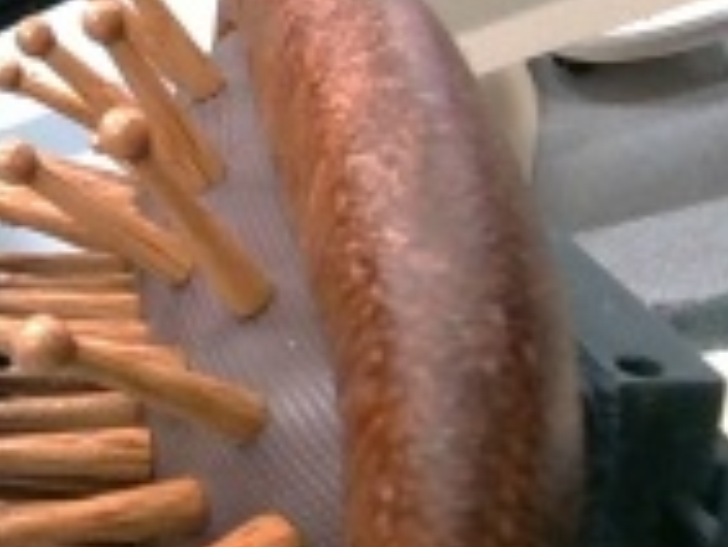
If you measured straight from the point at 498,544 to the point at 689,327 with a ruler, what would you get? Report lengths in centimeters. Straight line: 137.1 centimeters.
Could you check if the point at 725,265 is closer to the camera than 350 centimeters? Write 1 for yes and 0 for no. 1
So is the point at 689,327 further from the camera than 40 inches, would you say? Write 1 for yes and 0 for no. 1
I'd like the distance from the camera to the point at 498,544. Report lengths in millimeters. I'd estimate 66 millimeters.
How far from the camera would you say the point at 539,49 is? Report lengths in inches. It's about 54.0 inches away.
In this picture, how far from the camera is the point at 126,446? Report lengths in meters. I'd say 0.092 meters.
